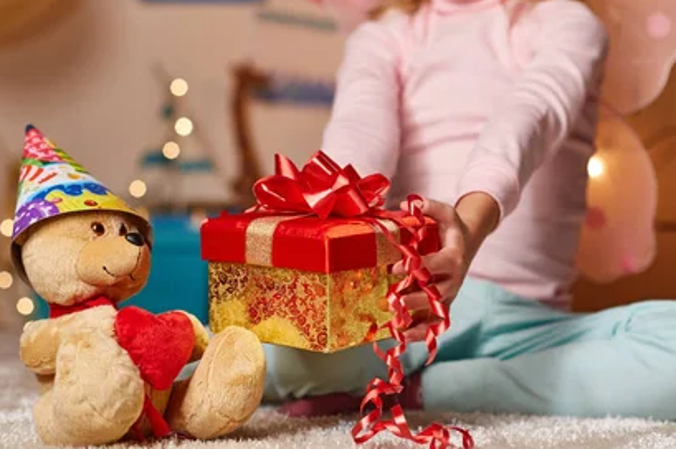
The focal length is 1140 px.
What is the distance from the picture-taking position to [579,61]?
4.06 feet

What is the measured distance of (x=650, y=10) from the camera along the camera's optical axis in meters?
1.43

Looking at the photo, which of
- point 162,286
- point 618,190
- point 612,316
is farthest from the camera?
point 162,286

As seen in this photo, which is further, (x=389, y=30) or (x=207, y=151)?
(x=207, y=151)

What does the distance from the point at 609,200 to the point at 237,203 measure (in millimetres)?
971

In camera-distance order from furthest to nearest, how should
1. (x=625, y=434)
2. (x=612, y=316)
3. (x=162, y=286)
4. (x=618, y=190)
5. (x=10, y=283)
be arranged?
(x=10, y=283) > (x=162, y=286) > (x=618, y=190) > (x=612, y=316) > (x=625, y=434)

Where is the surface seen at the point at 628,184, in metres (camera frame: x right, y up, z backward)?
(0.38, 0.05, -1.49)

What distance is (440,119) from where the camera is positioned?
134 cm

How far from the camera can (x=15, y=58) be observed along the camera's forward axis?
240 cm

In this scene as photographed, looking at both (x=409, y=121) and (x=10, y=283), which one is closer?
(x=409, y=121)

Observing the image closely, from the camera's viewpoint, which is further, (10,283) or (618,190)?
(10,283)

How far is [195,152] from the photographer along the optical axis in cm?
239

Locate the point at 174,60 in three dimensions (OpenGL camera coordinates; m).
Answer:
(-0.35, 0.35, -2.43)

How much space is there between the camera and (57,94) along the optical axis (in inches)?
95.1

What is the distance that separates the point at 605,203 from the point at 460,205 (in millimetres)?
536

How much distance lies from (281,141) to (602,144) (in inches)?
40.8

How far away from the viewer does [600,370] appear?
1.12m

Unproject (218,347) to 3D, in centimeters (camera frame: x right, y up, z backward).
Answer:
(-10, -10, -92)

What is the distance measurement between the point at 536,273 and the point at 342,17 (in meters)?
0.53

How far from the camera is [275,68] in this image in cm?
243

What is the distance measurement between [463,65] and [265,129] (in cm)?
111

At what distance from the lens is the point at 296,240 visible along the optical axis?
0.89 m

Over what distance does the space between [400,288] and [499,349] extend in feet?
1.13
